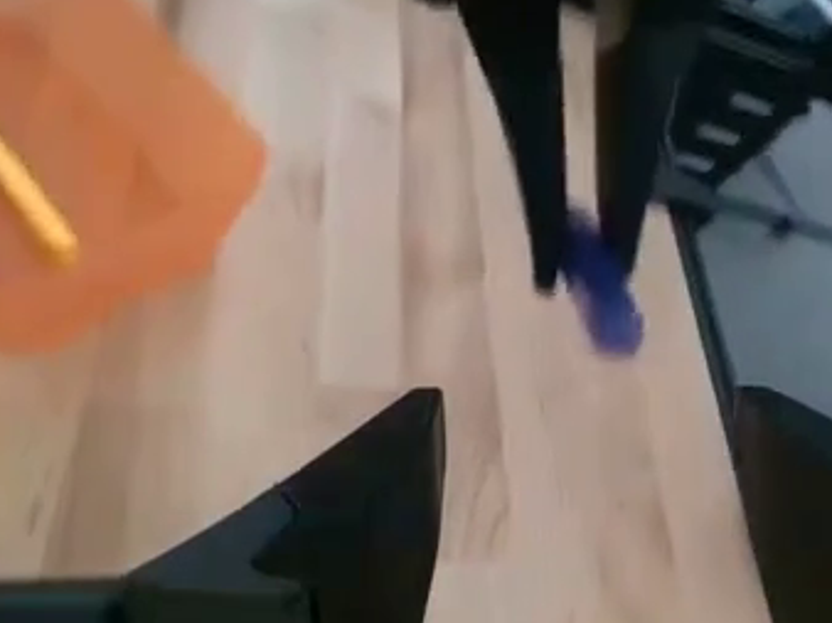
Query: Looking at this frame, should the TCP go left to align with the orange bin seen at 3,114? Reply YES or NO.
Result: YES
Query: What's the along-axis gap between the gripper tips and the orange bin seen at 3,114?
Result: 27.2 centimeters
